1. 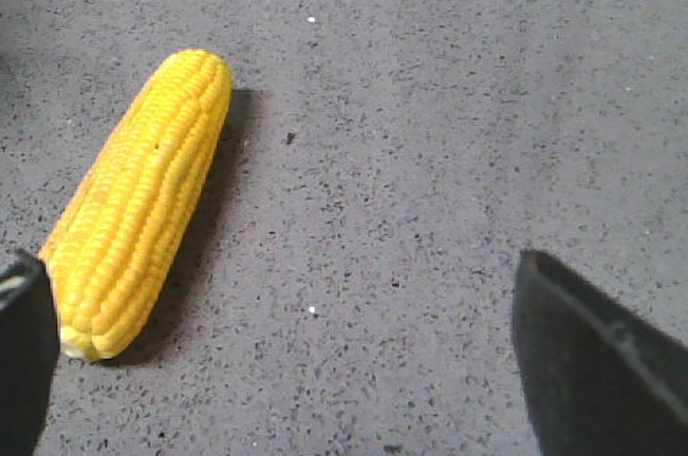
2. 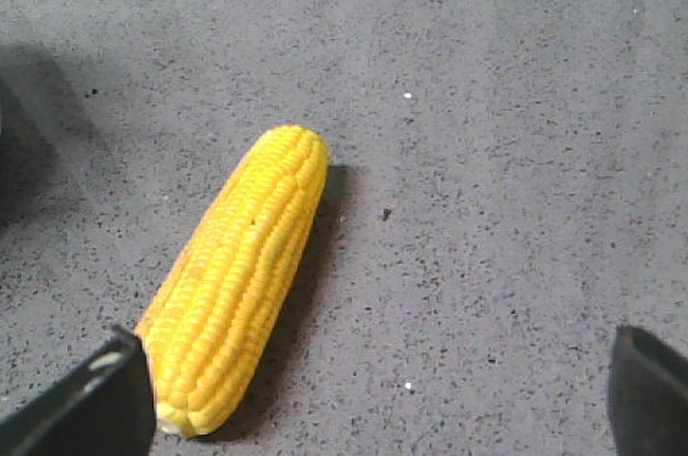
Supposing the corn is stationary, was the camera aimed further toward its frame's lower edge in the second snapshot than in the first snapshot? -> No
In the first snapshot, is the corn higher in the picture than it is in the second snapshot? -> Yes
